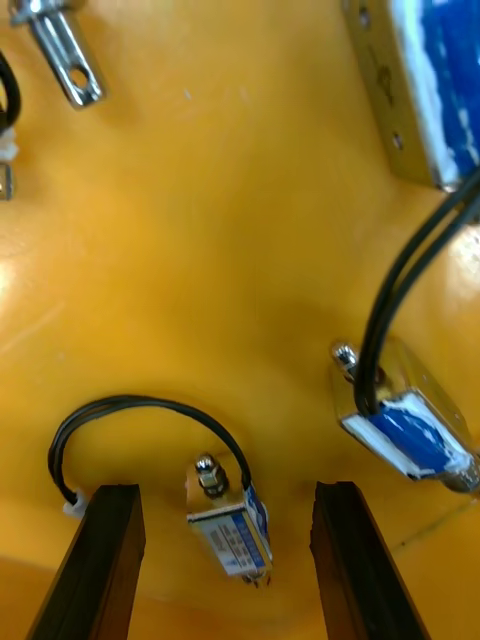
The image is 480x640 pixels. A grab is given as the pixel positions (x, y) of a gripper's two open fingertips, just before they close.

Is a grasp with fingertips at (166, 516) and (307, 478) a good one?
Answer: Yes

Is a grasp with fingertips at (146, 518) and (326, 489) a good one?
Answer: Yes

